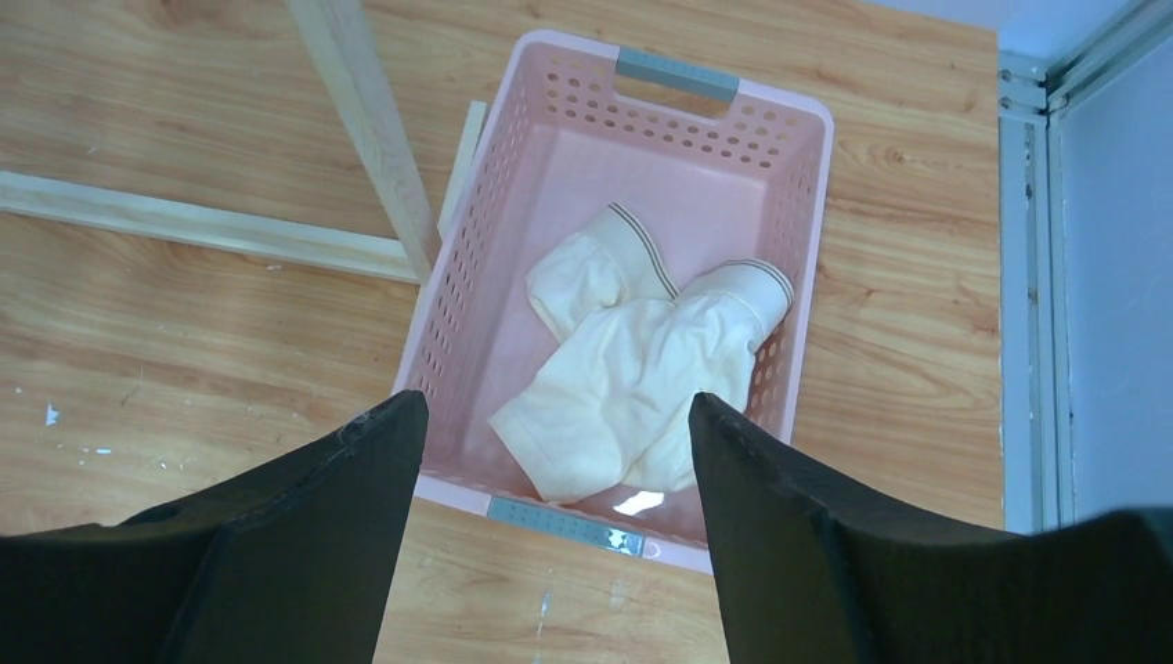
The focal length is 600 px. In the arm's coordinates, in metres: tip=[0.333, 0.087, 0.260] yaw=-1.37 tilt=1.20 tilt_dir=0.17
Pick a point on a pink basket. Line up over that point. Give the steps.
Pink basket: pixel (718, 179)
Spot straight below the gripper: (546, 479)
Offset right in the image ≈ 0.127 m
Offset up in the image ≈ 0.223 m
Image right, in the arm's axes = (cos(yaw), sin(yaw)) = (cos(-1.37), sin(-1.37)) = (0.199, -0.980)
Image up, in the arm's axes = (-sin(yaw), cos(yaw)) = (0.980, 0.199)
Move = offset right × image right + offset up × image up = 0.127 × (0.199, -0.980) + 0.223 × (0.980, 0.199) = (0.244, -0.080) m
Goal = tip + move = (0.333, 0.087) + (0.244, -0.080) = (0.577, 0.007) m
Length of the move = √(0.244² + (-0.080)²) = 0.257 m
Lined up before moving (within 0.02 m)? 0.257 ≥ 0.02, so no
